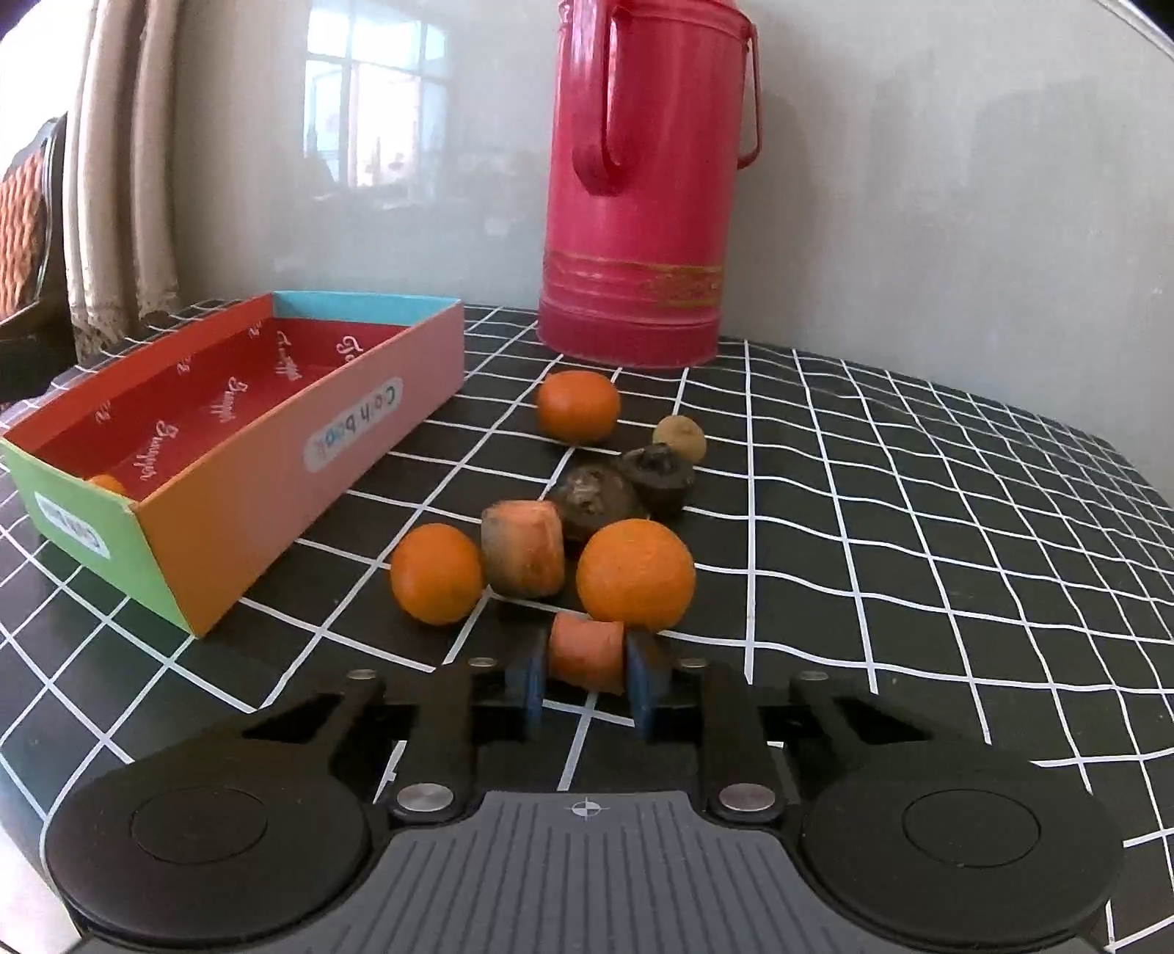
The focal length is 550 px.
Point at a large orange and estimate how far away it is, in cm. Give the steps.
Pixel: (635, 574)
Edges: (581, 555), (694, 593)
Size in the image = √((694 − 581)² + (593 − 555)²) = 119 px
Actual size ≈ 3.8 cm
Distance = focal length × actual size ÷ size in the image = 550 × 3.8 ÷ 119 = 17.6 cm
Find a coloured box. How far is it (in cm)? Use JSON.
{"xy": [309, 448], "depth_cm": 20.2}
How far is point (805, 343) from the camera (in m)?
0.485
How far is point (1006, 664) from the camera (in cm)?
16.8
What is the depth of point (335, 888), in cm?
3.9
